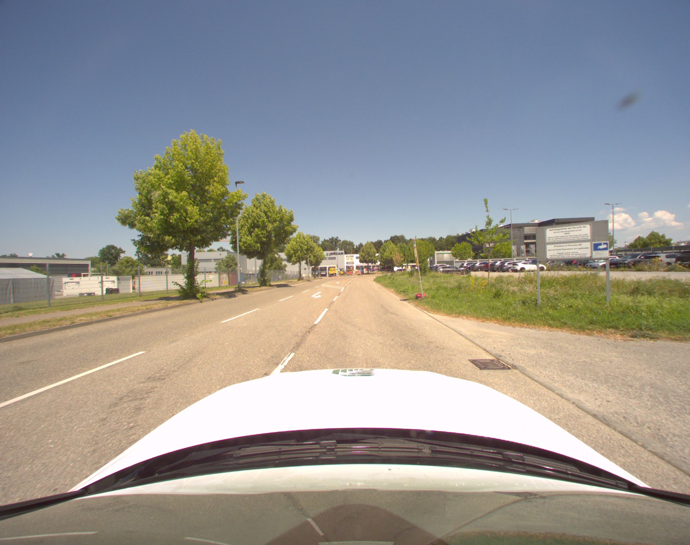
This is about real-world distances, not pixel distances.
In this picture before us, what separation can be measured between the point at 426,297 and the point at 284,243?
19232 mm

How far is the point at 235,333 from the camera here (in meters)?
6.54

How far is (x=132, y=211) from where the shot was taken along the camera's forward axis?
13.1 m

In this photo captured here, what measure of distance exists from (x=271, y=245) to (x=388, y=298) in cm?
1382

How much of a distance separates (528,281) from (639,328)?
8.44m

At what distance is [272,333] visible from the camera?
640cm

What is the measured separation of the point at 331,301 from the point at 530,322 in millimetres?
8679

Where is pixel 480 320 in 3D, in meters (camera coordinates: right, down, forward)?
(3.76, 1.39, 7.45)

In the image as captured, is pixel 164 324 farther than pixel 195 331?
Yes

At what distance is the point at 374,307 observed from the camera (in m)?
10.9

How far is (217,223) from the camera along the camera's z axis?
572 inches

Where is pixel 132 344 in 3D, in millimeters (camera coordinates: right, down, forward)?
(-4783, 1591, 5671)

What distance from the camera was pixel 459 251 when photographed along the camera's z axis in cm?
7936

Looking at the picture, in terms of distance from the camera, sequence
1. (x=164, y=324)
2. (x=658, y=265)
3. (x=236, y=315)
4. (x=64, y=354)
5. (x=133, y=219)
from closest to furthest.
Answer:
(x=64, y=354) → (x=164, y=324) → (x=236, y=315) → (x=133, y=219) → (x=658, y=265)

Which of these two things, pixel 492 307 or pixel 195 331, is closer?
pixel 195 331

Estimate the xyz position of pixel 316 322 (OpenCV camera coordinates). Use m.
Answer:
(-1.02, 1.55, 7.92)

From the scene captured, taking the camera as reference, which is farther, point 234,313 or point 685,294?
point 234,313

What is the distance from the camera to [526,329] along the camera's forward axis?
20.4 feet

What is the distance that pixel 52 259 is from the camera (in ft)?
216

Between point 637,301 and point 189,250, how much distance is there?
57.4 feet

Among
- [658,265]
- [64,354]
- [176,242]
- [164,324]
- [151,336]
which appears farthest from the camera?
[658,265]

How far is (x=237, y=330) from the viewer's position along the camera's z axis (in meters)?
6.90

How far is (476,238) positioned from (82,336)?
50.6 ft
